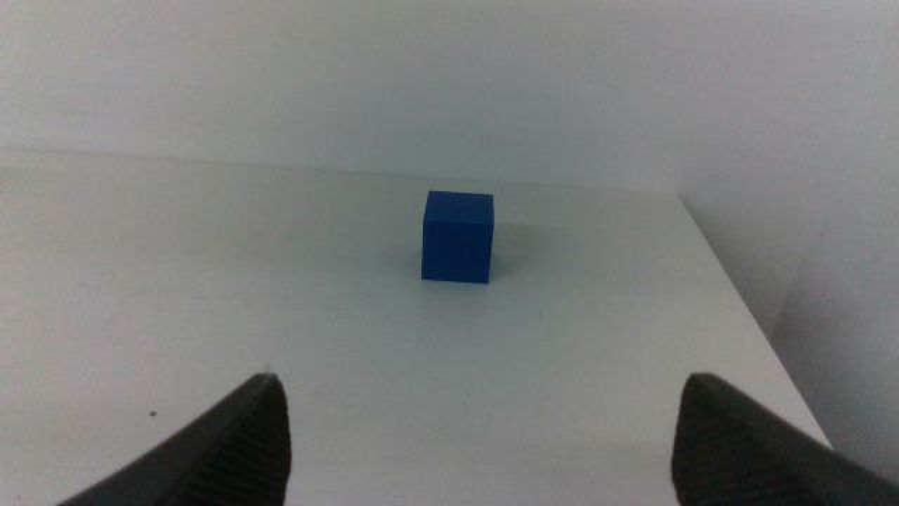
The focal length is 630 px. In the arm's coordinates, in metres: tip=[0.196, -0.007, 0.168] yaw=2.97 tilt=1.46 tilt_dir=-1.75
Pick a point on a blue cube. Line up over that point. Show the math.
Blue cube: at (457, 245)
Going straight down, the gripper lands: below the image
Gap right in the image ~ 0.005 m
Gap up in the image ~ 0.325 m
Image right, in the arm's axes = (cos(yaw), sin(yaw)) = (cos(2.97), sin(2.97)) = (-0.985, 0.171)
Image up, in the arm's axes = (-sin(yaw), cos(yaw)) = (-0.171, -0.985)
Move = gap right * image right + gap up * image up = 0.005 * (-0.985, 0.171) + 0.325 * (-0.171, -0.985) = (-0.061, -0.319) m
Target = tip + move = (0.196, -0.007) + (-0.061, -0.319) = (0.135, -0.326) m
Length of the move = sqrt((-0.061)**2 + (-0.319)**2) = 0.325 m
Already lined up (within 0.02 m)? 0.325 >= 0.02, so no
